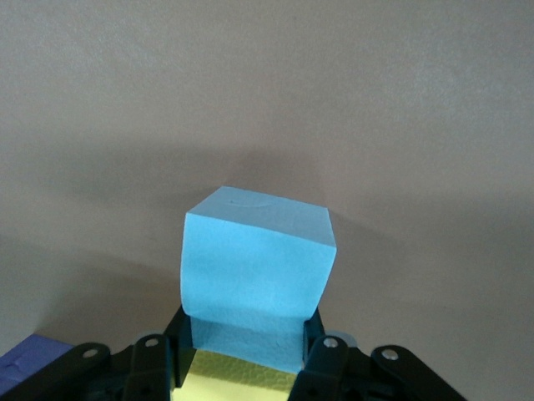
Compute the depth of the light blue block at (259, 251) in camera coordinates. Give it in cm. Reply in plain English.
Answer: Roughly 12.7 centimetres.
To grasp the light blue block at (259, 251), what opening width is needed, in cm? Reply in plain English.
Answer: Close to 5.8 centimetres.
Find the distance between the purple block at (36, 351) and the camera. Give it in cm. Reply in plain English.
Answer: Around 21.0 centimetres.
